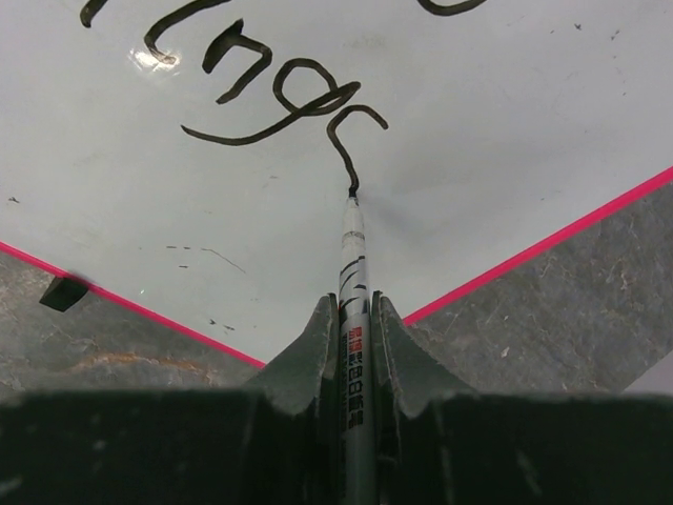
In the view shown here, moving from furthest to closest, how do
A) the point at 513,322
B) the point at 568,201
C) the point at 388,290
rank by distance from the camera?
the point at 513,322, the point at 388,290, the point at 568,201

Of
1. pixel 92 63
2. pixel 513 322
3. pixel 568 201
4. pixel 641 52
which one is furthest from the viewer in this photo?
pixel 513 322

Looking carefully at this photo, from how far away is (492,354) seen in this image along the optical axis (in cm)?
39.4

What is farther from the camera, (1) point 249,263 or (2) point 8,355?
(2) point 8,355

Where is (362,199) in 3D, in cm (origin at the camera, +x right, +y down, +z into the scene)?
(1.1, -2.2, 18.5)

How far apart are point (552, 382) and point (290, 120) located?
15.46 inches

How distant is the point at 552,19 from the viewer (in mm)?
129

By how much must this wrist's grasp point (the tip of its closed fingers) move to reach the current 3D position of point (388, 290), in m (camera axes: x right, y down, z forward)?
(0.019, 0.002, 0.076)

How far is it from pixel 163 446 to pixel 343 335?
0.076m

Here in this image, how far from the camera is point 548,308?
40.4cm

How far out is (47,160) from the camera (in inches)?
7.34

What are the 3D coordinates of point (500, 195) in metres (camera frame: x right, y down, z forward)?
(0.065, -0.023, 0.176)

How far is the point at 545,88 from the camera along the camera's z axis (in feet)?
0.470

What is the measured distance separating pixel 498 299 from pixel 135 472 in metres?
0.383

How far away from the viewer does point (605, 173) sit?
0.164 m

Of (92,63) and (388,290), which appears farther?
(388,290)

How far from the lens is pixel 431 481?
1.14 inches

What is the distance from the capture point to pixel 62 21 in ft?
0.477

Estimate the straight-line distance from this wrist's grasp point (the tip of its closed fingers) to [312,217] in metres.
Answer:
0.058

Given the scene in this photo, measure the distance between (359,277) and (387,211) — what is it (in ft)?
0.164

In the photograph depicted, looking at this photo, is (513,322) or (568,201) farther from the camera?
(513,322)

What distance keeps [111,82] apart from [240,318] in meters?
0.136

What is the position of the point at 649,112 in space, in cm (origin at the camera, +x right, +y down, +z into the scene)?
(10.5, -4.7, 14.5)

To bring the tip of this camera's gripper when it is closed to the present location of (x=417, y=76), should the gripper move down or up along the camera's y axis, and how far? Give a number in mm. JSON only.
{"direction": "up", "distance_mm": 74}

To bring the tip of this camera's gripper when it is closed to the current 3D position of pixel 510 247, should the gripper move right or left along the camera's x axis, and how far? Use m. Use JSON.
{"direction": "right", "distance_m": 0.070}

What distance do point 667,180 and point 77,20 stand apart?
21.0 cm

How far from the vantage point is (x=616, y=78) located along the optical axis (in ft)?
0.455
